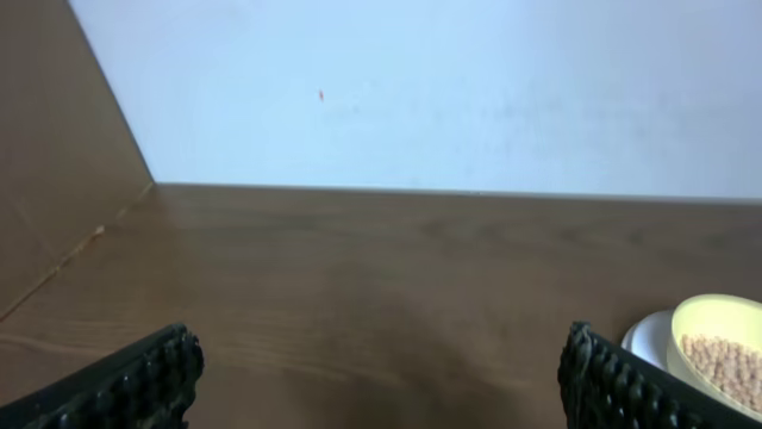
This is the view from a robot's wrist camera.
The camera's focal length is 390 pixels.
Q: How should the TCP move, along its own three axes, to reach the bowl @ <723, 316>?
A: 31.0 cm right, 16.4 cm down, 20.3 cm forward.
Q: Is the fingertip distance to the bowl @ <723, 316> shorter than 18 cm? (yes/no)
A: No.
